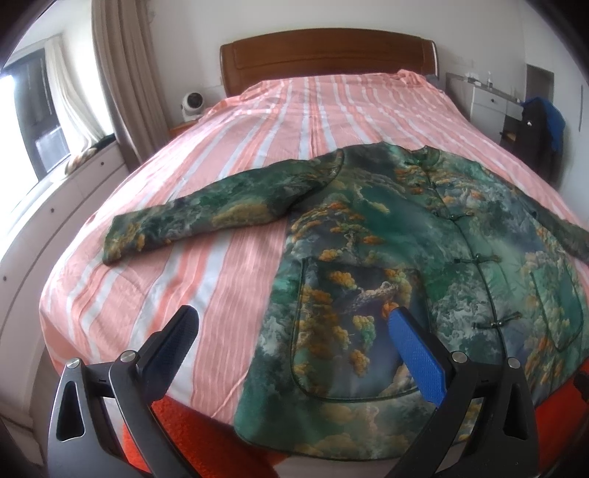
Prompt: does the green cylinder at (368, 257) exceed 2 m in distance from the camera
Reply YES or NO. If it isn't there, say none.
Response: none

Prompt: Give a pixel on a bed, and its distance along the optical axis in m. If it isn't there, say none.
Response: (257, 121), 0.848 m

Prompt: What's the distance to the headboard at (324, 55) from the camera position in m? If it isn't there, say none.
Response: 1.216 m.

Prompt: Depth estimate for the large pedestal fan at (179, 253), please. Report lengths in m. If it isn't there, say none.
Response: none

